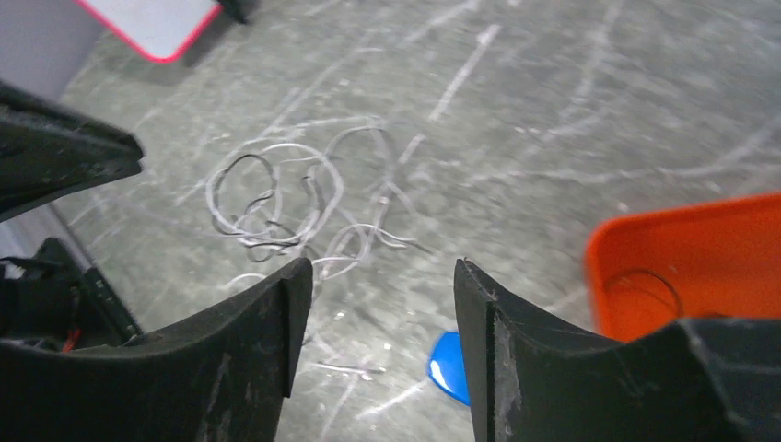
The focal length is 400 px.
in the photo, does the orange tray at (684, 261) have to go down or up to get to the whiteboard at (158, 25)? Format: JSON
=> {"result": "up"}
Quick question: does the orange tray at (684, 261) need to move left to line up with the motionless gripper? Format: JSON
=> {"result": true}
Is the whiteboard at (158, 25) found to the left or right of the orange tray at (684, 261) in this wrist-cam image? Format: JSON
=> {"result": "left"}
Hey, can you tell me whether the orange tray at (684, 261) is closer to the camera or farther from it than the whiteboard at (158, 25)? Format: JSON
=> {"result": "closer"}
